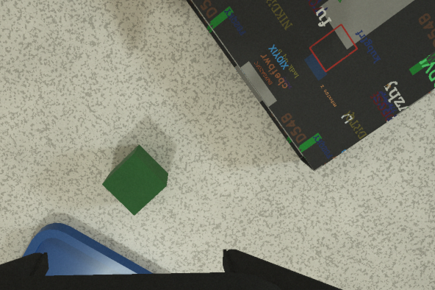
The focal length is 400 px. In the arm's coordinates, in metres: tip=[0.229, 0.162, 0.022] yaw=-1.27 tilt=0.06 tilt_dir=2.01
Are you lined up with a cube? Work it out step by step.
Cube: at (137, 179)
Going straight down, the gripper lands at: (152, 190)
Error right in the image ≈ -0.009 m
Error up in the image ≈ 0.006 m
Image right, in the arm's axes = (cos(yaw), sin(yaw)) = (cos(-1.27), sin(-1.27)) = (0.296, -0.955)
Image up, in the arm's axes = (-sin(yaw), cos(yaw)) = (0.955, 0.296)
Move = error right × image right + error up × image up = -0.009 × (0.296, -0.955) + 0.006 × (0.955, 0.296) = (0.003, 0.010) m
Goal = tip + move = (0.229, 0.162) + (0.003, 0.010) = (0.232, 0.172) m
Distance to move = √(0.003² + 0.010²) = 0.010 m
Lined up (within 0.02 m)? 0.010 < 0.02, so yes
